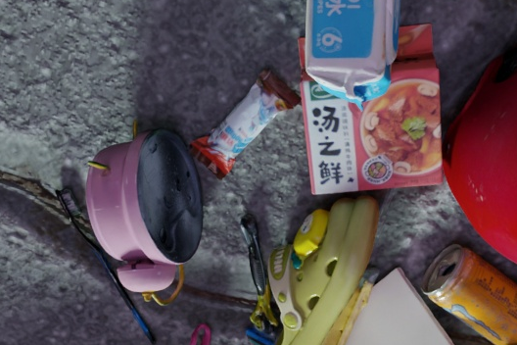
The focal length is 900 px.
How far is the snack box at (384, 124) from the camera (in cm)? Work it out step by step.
Opposite edges: (401, 26), (401, 188)
True size ≈ 13.6 cm
Apparent size = 188 − 26 = 162 px
Depth = focal length × true size / apparent size = 900 × 13.6 / 162 = 75.6 cm
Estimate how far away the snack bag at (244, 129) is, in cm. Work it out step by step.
Opposite edges: (285, 81), (203, 164)
True size ≈ 10.1 cm
Apparent size = √((285 − 203)² + (164 − 81)²) = 117 px
Depth = focal length × true size / apparent size = 900 × 10.1 / 117 = 77.7 cm
